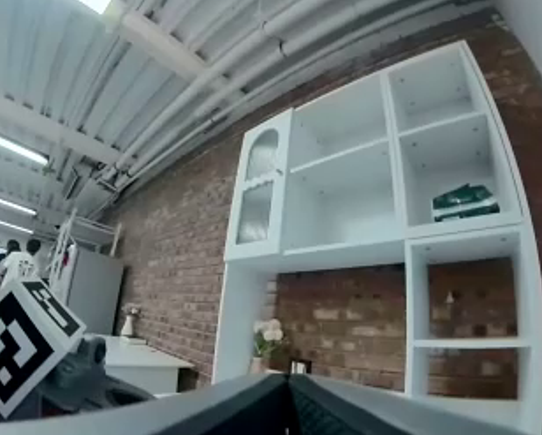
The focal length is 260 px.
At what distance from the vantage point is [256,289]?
1201 millimetres

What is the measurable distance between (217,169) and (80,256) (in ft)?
5.773

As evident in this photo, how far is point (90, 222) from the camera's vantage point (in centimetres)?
324.9

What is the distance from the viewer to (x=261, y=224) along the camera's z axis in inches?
40.80

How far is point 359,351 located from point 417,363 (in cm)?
38.8

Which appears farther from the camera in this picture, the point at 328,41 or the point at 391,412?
the point at 328,41

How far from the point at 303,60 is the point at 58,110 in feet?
10.353

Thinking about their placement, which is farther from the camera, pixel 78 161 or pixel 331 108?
pixel 78 161

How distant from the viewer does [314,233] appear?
1.071 m

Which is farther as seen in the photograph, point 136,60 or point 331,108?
point 136,60

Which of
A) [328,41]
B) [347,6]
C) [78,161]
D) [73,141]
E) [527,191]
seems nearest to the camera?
[527,191]

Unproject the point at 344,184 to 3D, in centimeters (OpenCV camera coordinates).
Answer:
(29.7, -13.9, 105.8)

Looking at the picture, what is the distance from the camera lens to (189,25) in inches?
73.61

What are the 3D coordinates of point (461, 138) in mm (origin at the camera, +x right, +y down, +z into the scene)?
(586, -254, 695)

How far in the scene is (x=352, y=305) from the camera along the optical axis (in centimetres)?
99.2

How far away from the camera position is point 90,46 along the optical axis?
2.023m

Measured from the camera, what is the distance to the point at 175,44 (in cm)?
194.0

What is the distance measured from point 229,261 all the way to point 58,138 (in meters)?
3.646

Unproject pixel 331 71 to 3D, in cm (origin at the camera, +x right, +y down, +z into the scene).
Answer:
(39.8, -99.4, 165.7)

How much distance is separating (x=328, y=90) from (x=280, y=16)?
532 millimetres

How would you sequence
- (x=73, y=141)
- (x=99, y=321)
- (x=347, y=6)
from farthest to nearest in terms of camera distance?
(x=73, y=141)
(x=99, y=321)
(x=347, y=6)

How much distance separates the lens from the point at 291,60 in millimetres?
1655

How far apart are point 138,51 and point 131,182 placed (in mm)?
1756
